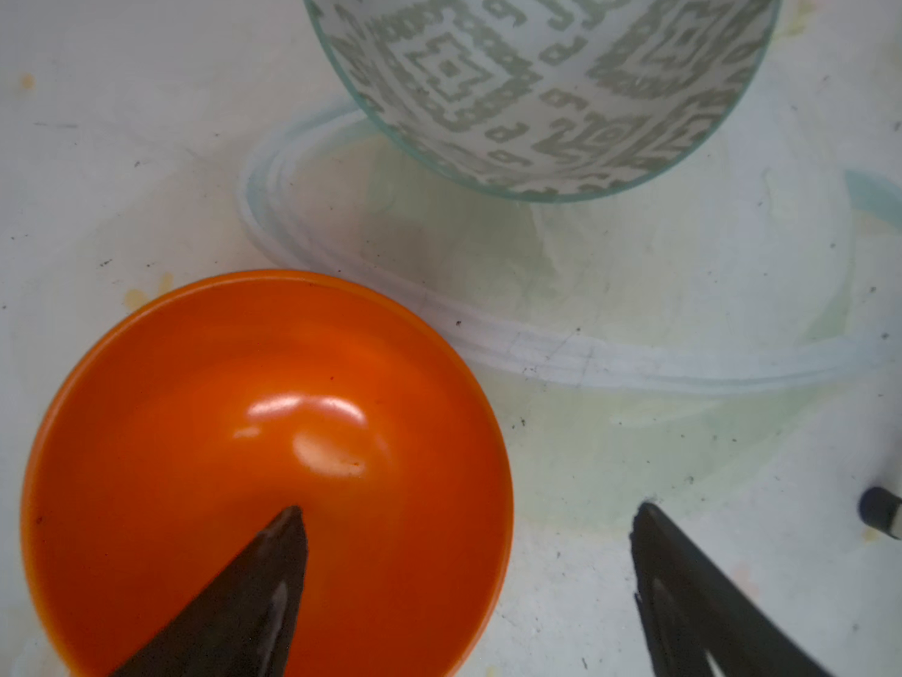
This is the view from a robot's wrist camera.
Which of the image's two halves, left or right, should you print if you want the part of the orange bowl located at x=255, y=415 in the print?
Left.

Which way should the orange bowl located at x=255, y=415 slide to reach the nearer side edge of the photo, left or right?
Left.

